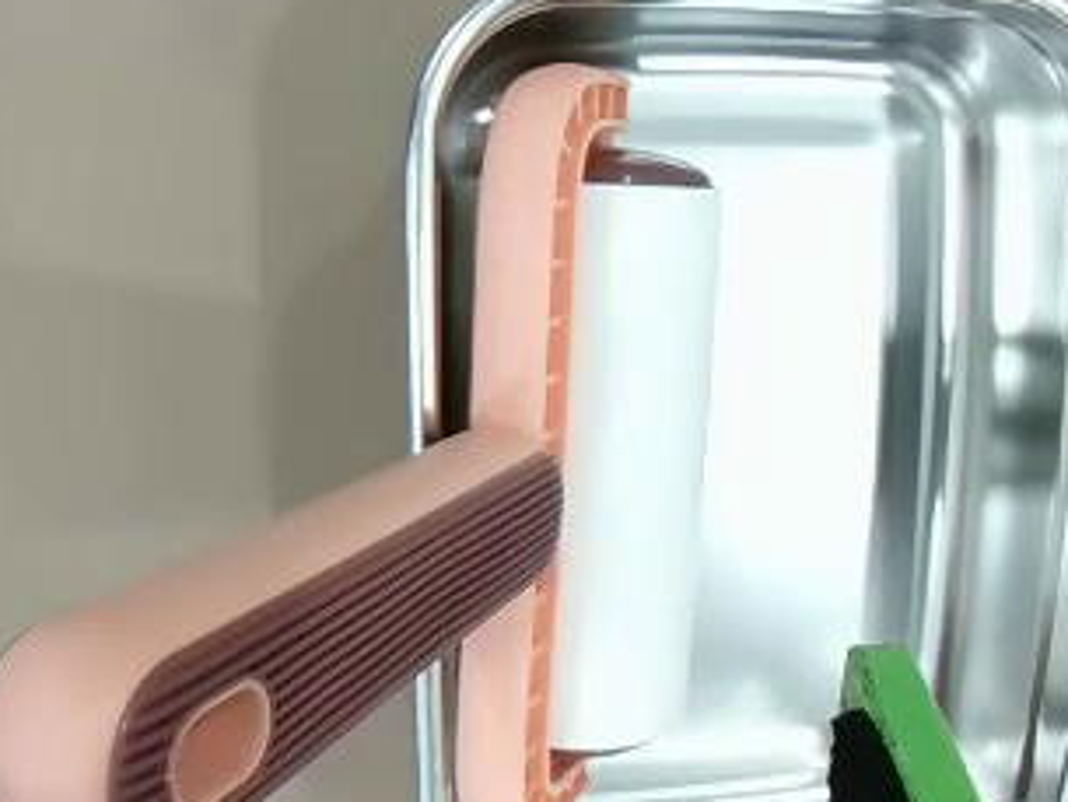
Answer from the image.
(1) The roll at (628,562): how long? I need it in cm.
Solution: Approximately 10.2 centimetres
